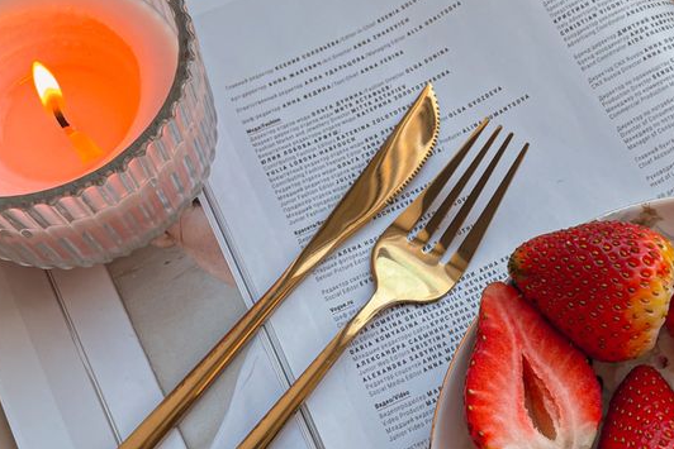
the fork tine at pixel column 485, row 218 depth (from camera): 43.5 cm
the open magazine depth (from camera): 44.6 cm
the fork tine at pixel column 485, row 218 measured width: 0.3 cm
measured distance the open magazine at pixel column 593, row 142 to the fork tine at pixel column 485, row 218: 3.8 cm
